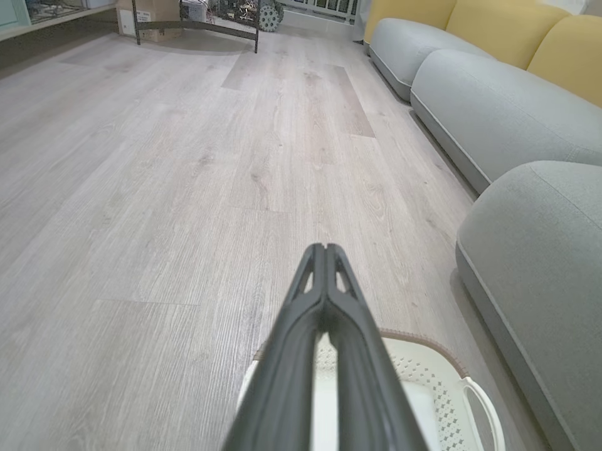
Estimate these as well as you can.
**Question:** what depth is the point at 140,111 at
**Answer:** I'd say 118.2 cm.

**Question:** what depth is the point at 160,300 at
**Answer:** I'd say 61.0 cm.

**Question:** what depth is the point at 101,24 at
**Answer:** I'd say 201.2 cm.

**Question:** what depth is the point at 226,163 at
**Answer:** I'd say 99.9 cm.

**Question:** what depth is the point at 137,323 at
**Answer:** I'd say 57.2 cm.

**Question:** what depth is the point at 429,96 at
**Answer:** I'd say 141.2 cm.

